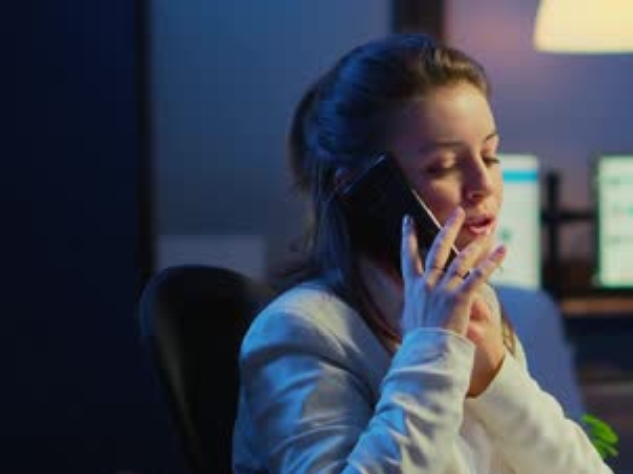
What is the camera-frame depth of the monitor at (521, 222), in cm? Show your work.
Opposite edges: (524, 154), (517, 287)
Actual span across the view: about 33.7 cm
Span in pixels = sqrt((524 - 517)^2 + (287 - 154)^2) = 133 px
Focal length: about 2730 px
Distance = focal length * actual span / span in pixels = 2730 * 33.7 / 133 = 691.7 cm
